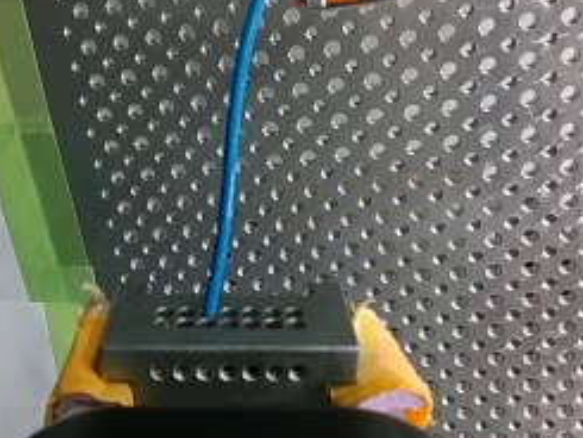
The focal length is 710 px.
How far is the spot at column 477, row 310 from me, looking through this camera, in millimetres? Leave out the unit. 450
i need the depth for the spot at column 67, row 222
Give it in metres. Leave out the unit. 0.456
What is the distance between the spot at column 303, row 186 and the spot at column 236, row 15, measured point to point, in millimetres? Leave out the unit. 106
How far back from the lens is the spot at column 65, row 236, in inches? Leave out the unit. 18.1
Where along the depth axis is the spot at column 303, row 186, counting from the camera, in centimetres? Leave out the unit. 43.2
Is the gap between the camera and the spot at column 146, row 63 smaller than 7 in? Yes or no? No.
